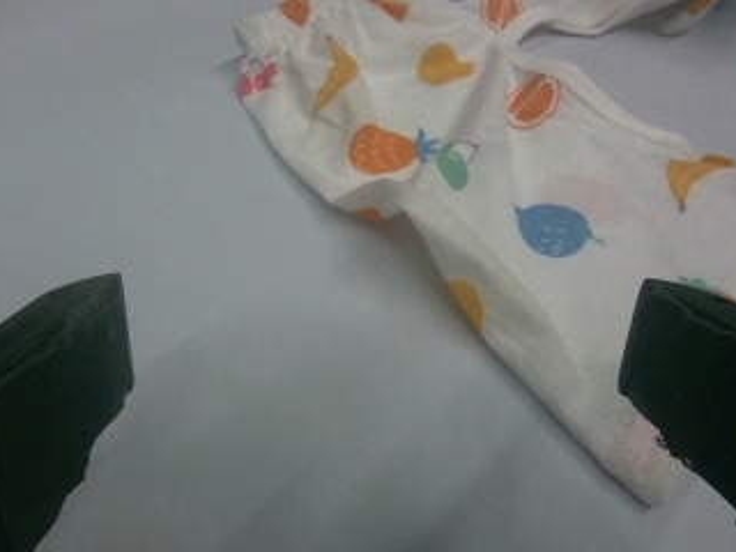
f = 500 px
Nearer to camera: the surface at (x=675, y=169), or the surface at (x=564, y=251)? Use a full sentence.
Of the surface at (x=564, y=251) and the surface at (x=675, y=169), the one nearer the lens is the surface at (x=564, y=251).
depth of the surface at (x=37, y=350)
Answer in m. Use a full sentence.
From the lens, the surface at (x=37, y=350) is about 0.061 m away.
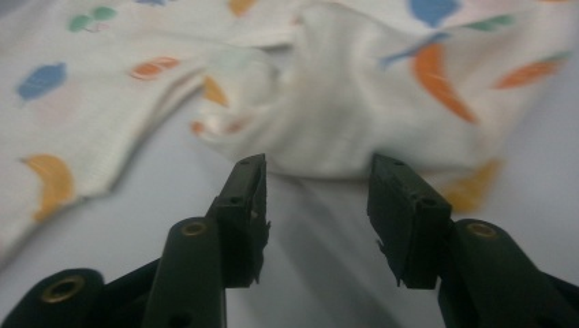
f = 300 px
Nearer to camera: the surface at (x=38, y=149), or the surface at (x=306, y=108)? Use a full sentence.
Of the surface at (x=306, y=108) and the surface at (x=38, y=149), the one nearer the lens is the surface at (x=306, y=108).
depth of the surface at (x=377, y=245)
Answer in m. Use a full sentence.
From the lens, the surface at (x=377, y=245) is about 0.111 m away.
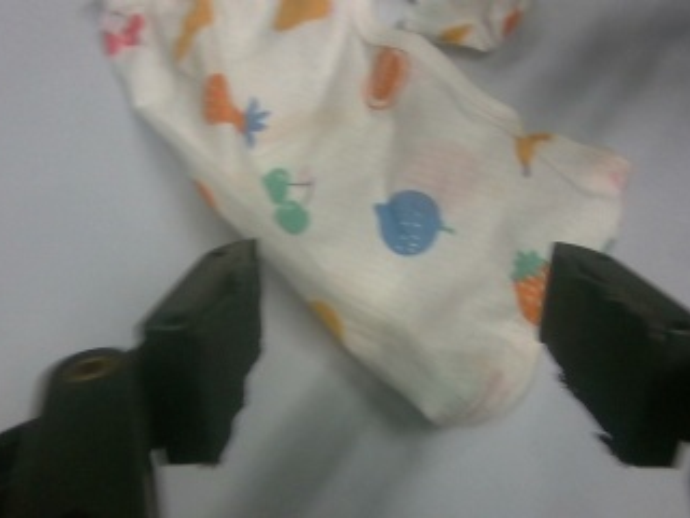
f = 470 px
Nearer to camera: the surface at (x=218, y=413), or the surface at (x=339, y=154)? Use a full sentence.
Of the surface at (x=339, y=154) and the surface at (x=218, y=413), the one nearer the lens is the surface at (x=218, y=413).
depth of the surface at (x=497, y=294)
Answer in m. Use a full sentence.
From the lens, the surface at (x=497, y=294) is about 0.187 m away.
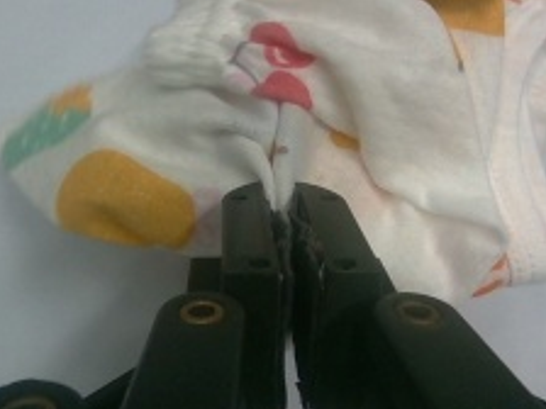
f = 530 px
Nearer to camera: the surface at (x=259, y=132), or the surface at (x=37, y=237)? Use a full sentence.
Of the surface at (x=37, y=237) and the surface at (x=259, y=132), the one nearer the lens is the surface at (x=259, y=132).
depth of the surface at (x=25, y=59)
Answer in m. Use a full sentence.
From the lens, the surface at (x=25, y=59) is about 0.170 m away.
